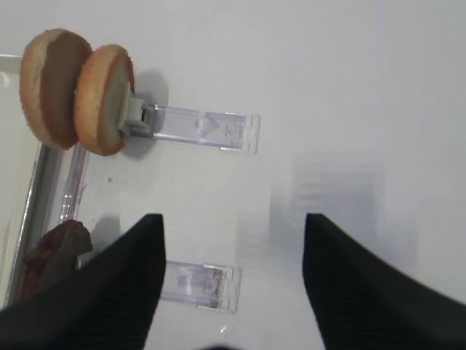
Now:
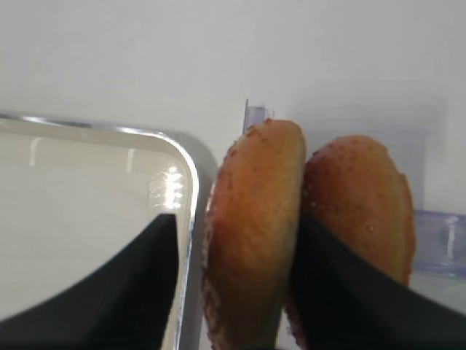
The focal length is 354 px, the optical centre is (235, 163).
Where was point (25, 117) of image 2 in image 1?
out of view
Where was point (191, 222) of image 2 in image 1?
hidden
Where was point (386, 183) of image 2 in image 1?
[106, 52]
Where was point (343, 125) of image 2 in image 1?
[144, 64]
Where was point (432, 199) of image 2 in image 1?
[190, 104]
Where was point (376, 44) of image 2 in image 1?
[163, 23]
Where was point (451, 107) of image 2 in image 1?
[201, 57]
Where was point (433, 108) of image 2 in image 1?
[191, 57]
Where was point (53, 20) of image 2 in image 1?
out of view
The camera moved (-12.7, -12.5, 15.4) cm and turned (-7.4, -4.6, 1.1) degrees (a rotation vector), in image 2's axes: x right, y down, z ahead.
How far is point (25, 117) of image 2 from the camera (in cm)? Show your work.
Match in image 1: out of view, so can't triangulate
Estimated depth ≈ 19.2 cm
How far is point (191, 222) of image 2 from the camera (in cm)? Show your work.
Match in image 1: hidden, so can't triangulate
Estimated depth ≈ 18.4 cm
